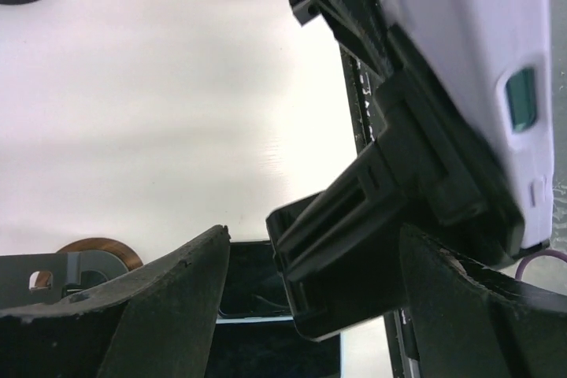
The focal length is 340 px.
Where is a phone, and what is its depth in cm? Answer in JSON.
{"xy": [253, 294], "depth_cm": 34.5}
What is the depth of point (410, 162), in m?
0.101
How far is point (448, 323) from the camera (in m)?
0.093
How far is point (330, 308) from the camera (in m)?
0.147
